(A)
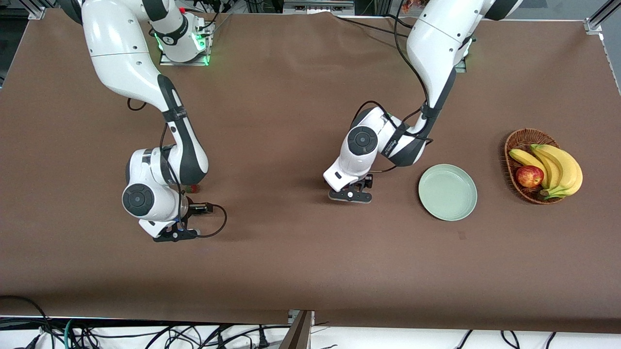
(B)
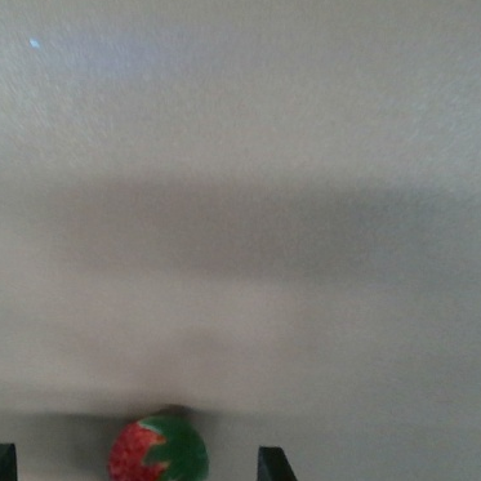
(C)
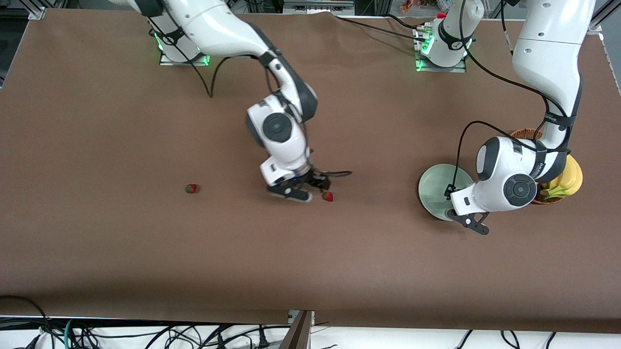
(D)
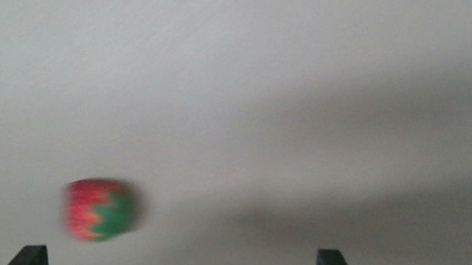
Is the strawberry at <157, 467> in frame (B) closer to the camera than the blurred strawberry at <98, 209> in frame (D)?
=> yes
